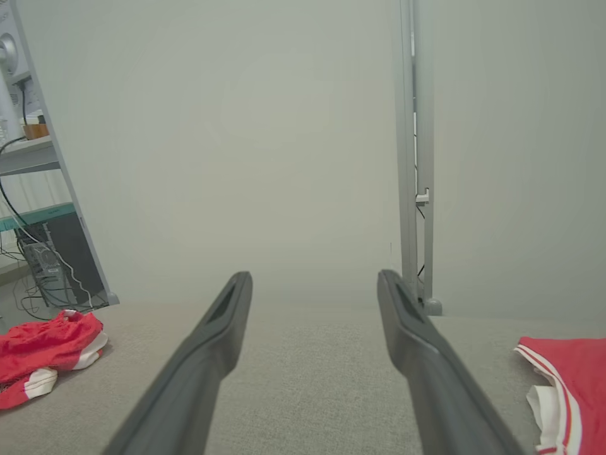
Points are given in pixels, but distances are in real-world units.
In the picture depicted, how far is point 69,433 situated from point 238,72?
27.33 inches

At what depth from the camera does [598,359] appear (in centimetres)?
26.4

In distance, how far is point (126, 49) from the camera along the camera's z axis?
30.44 inches

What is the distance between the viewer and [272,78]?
0.693m

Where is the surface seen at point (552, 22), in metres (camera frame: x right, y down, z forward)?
(0.432, -0.356, 0.511)

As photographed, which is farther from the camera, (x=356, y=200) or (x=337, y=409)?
(x=356, y=200)

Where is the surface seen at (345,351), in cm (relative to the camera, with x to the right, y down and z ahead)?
(5.1, 14.7, 37.0)

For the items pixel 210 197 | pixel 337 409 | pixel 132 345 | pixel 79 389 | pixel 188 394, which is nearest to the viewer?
pixel 188 394

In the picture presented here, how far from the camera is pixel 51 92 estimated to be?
0.887m

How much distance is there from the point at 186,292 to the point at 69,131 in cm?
58.7

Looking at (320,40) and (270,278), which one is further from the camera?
(270,278)

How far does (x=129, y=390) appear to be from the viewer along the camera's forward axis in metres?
0.354

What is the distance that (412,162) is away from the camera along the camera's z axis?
2.162ft

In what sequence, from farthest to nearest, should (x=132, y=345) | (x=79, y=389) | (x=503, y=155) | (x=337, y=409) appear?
1. (x=503, y=155)
2. (x=132, y=345)
3. (x=79, y=389)
4. (x=337, y=409)

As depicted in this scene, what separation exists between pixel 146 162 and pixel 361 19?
64.7cm

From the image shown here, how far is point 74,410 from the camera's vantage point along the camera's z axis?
0.338 meters

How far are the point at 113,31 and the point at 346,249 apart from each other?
0.794 metres

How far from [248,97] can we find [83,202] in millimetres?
670

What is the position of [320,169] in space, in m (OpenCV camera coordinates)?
(0.042, -0.133, 0.722)

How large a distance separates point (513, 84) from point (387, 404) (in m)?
0.595

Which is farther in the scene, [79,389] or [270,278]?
[270,278]

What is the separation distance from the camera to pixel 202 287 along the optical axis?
931 mm

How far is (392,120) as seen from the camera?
646mm
